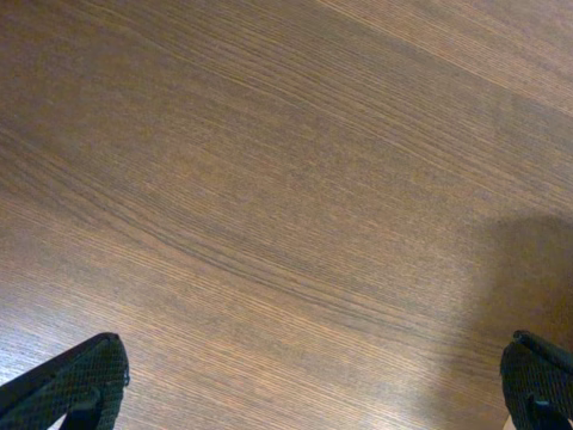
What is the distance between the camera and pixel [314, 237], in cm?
~35.1 centimeters

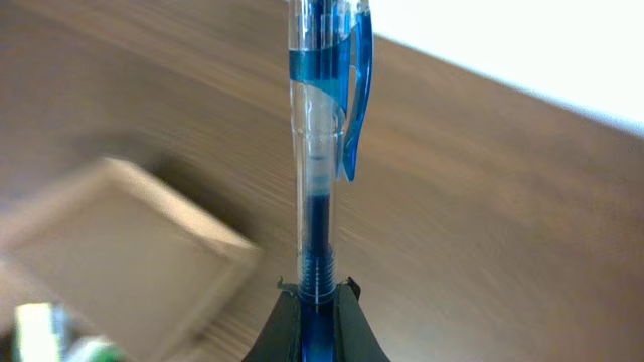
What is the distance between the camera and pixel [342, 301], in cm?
~7.9 centimeters

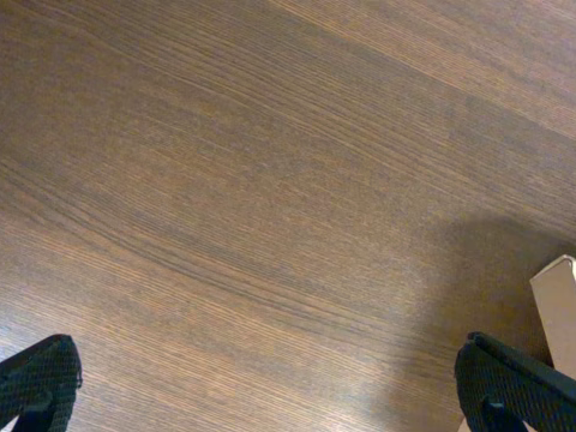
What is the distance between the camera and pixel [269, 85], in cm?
~36.6 centimeters

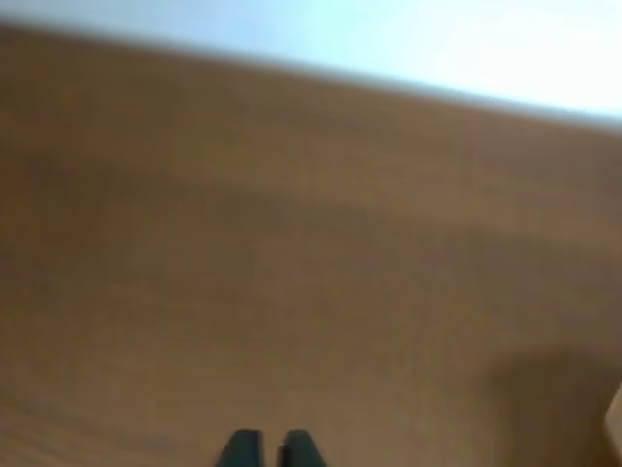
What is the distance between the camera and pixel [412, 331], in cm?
~47.2 centimeters

